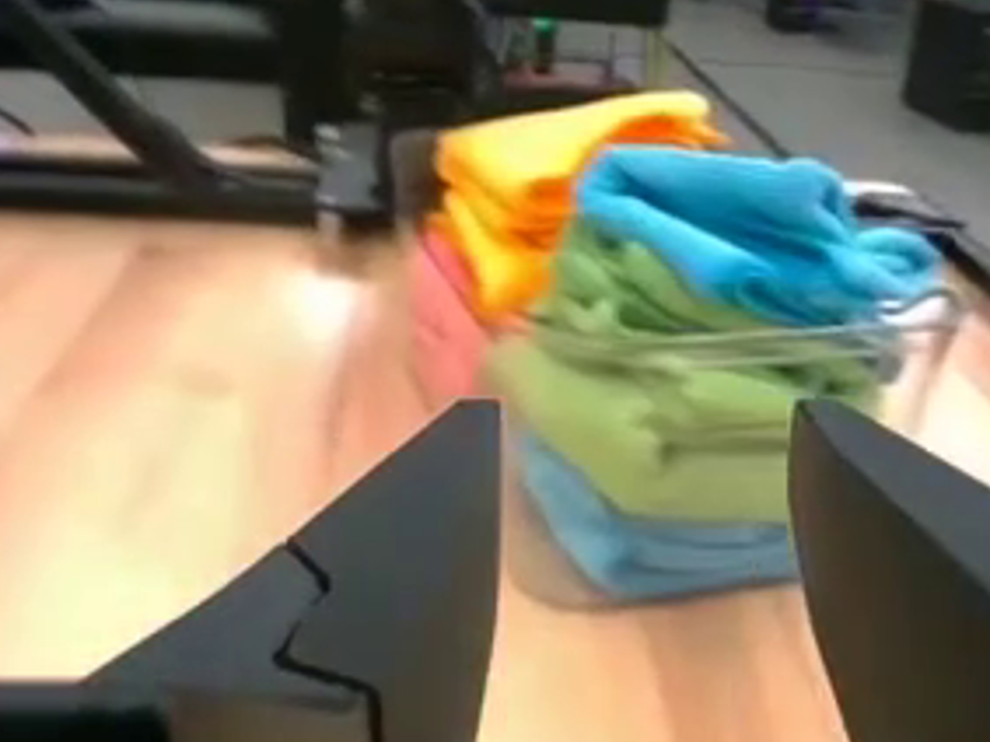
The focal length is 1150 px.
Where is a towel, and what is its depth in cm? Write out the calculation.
Pixel: (746, 222)
Opposite edges: (596, 225), (934, 255)
Size in the image = √((934 − 596)² + (255 − 225)²) = 339 px
Actual size ≈ 12.9 cm
Distance from the camera = focal length × actual size / size in the image = 1150 × 12.9 / 339 = 43.8 cm
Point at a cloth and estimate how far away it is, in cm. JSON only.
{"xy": [512, 159], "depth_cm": 49.0}
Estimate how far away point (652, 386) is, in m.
0.377
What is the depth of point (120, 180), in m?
0.736
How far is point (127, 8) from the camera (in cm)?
108.3
